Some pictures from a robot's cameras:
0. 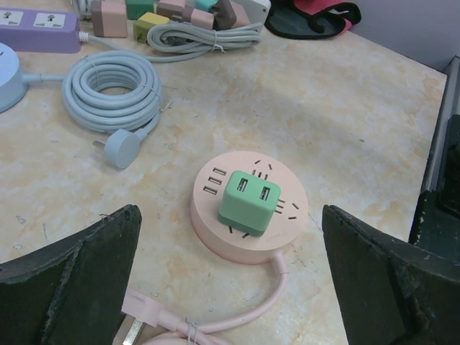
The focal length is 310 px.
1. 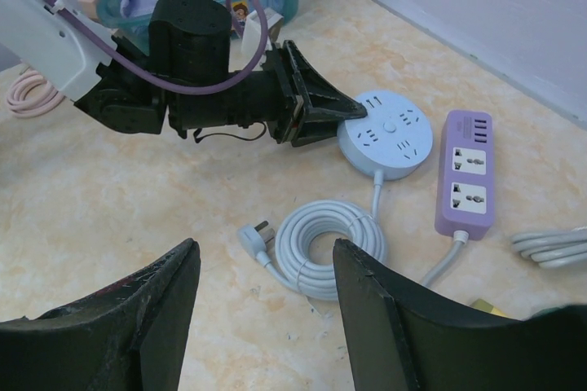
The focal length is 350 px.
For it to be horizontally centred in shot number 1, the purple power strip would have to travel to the left.
